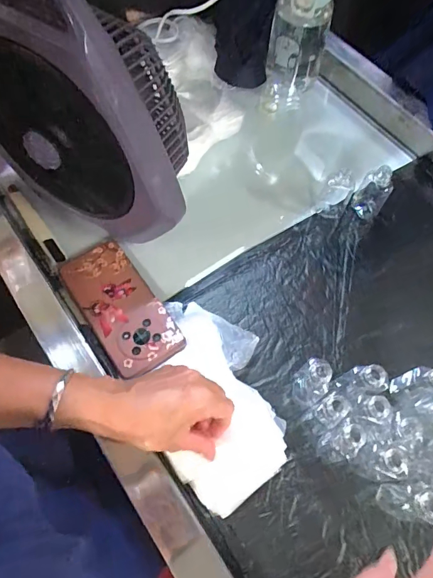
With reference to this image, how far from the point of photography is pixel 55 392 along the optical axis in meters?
0.33

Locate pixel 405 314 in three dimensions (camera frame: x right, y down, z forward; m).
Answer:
(0.231, 0.031, 0.493)

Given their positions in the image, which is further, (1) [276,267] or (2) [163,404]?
(1) [276,267]

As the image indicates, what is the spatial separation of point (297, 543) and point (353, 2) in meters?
0.65

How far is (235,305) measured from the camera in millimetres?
486

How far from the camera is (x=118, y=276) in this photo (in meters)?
0.47

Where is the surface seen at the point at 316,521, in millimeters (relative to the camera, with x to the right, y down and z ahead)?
(97, 223, 397)

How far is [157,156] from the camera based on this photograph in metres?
0.44

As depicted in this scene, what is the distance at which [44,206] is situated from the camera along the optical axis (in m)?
0.52

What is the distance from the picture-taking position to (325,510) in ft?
1.31

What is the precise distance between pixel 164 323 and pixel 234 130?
301mm

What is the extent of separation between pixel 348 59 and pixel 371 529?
2.016 ft

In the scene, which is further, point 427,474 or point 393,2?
point 393,2

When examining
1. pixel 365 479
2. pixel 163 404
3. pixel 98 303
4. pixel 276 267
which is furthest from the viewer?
pixel 276 267

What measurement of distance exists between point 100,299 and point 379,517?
36.3 centimetres

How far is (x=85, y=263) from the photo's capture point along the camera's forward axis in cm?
48.5

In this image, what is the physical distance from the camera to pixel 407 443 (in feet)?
1.19

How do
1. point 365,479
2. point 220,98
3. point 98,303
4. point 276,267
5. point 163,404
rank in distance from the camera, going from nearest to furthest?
point 163,404
point 365,479
point 98,303
point 276,267
point 220,98

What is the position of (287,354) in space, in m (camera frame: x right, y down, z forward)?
(0.080, 0.074, 0.463)

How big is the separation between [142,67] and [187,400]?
29.6 cm

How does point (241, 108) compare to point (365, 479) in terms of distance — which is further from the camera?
point (241, 108)

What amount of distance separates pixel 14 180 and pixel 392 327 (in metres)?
0.52

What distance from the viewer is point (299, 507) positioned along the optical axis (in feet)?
1.31
